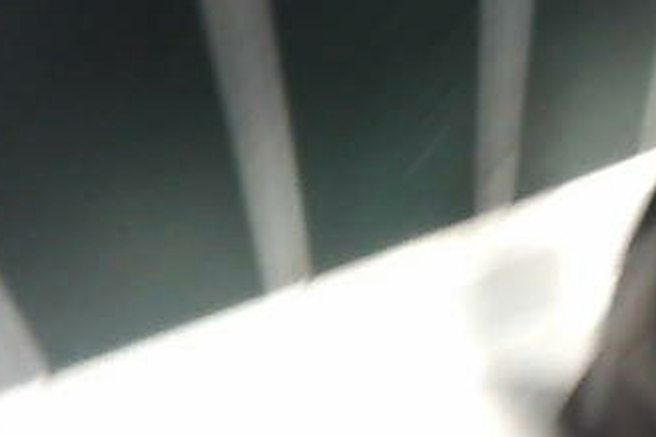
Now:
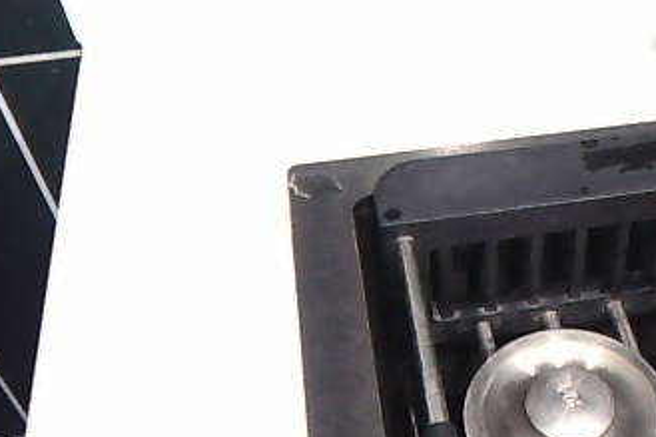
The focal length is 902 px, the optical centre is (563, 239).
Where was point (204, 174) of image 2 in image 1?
out of view
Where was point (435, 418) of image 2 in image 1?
out of view
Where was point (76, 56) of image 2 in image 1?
out of view
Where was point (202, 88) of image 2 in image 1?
out of view
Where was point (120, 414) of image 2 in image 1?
out of view
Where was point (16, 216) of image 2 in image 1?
out of view
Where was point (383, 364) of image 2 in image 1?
out of view
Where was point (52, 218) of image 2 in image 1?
out of view
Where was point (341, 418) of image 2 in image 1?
out of view
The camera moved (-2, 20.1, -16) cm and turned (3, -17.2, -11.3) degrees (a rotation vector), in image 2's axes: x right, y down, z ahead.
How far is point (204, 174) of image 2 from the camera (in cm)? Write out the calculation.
In image 1: out of view, so can't triangulate
Depth by eye ≈ 38.0 cm
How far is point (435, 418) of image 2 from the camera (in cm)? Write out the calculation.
In image 1: out of view, so can't triangulate
Depth by eye ≈ 30.8 cm
